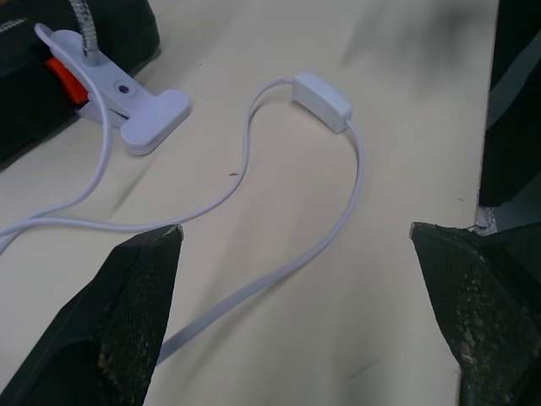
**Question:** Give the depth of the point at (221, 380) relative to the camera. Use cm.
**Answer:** about 16.3cm

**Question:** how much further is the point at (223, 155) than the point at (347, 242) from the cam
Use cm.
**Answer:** about 5.2cm

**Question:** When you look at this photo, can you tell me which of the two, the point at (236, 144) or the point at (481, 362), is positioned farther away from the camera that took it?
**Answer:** the point at (236, 144)

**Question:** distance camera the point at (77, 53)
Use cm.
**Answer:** about 25.0cm

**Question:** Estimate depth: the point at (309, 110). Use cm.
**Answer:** about 27.1cm

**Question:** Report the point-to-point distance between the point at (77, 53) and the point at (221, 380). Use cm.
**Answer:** about 25.1cm

